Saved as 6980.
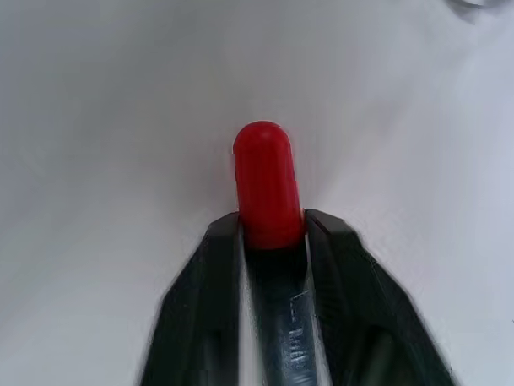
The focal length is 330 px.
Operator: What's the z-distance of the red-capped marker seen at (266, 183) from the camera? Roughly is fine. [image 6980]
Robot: The distance from the camera to the red-capped marker seen at (266, 183) comes out to 9 cm.
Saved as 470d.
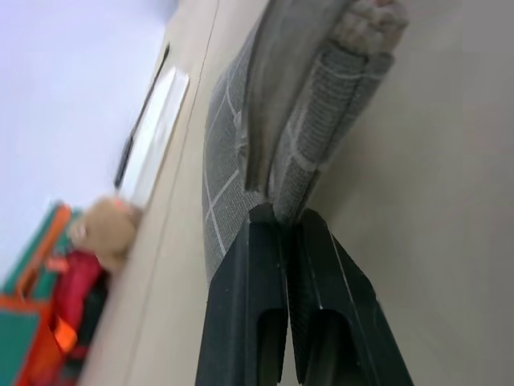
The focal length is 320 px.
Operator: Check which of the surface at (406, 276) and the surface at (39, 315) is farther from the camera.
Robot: In terms of distance to the camera, between the surface at (406, 276) and the surface at (39, 315) the larger belongs to the surface at (39, 315).
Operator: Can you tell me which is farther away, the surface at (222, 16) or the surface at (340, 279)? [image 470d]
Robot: Measured from the camera, the farther of the surface at (222, 16) and the surface at (340, 279) is the surface at (222, 16).
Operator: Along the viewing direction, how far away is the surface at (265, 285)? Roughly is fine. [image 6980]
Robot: The picture puts the surface at (265, 285) at a depth of 9 cm.
